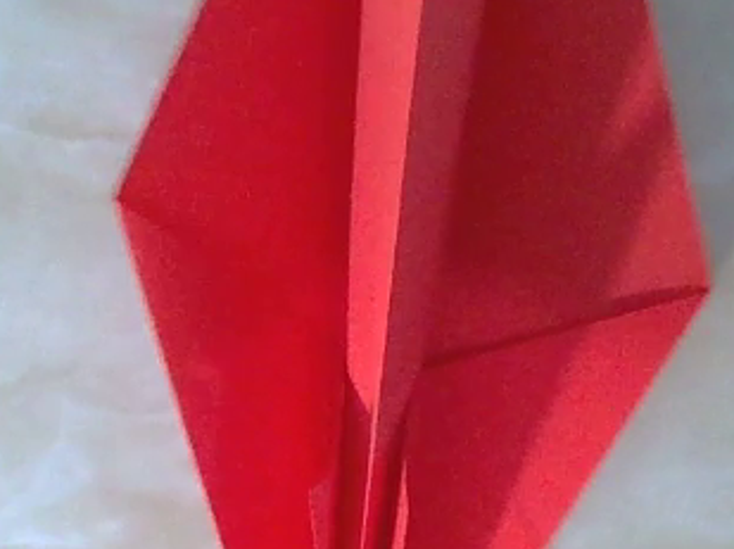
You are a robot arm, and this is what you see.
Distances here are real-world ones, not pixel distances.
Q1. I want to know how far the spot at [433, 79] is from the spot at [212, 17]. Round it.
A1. ~4 cm

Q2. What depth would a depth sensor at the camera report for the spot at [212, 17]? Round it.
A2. ~17 cm

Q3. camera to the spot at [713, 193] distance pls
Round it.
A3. ~19 cm

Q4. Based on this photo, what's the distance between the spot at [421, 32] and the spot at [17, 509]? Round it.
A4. ~13 cm

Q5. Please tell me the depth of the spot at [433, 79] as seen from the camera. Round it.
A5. ~17 cm

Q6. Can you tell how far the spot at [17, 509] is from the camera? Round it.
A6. ~19 cm

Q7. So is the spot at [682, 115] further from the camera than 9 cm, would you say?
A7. yes

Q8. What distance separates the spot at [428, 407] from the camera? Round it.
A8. ~18 cm

